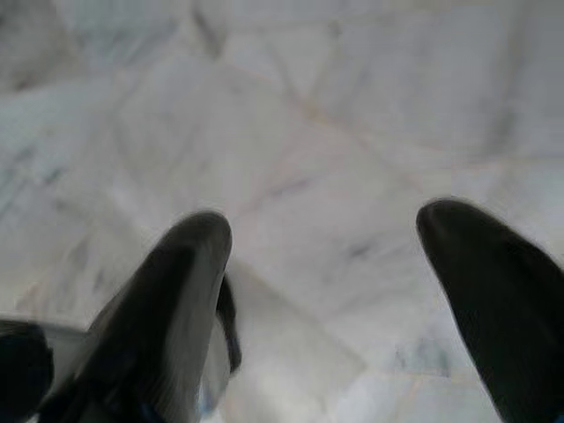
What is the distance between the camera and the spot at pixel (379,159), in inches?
25.7
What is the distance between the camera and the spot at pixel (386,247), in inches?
24.7
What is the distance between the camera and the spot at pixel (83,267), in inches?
25.5
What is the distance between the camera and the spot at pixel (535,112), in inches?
33.1
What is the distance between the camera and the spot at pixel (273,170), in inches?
25.2
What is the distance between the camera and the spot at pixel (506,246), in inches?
2.8
